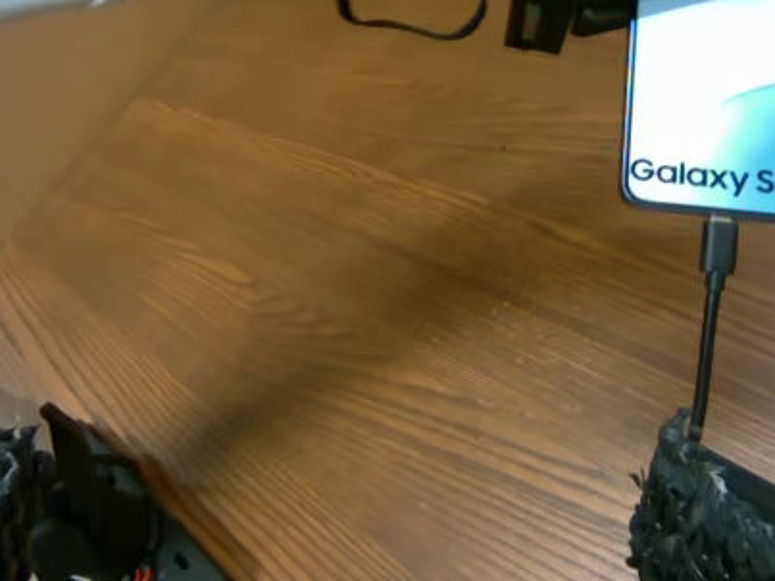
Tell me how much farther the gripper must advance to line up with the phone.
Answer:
16.6 cm
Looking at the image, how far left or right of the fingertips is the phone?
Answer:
right by 14.4 cm
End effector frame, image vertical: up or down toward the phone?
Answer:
up
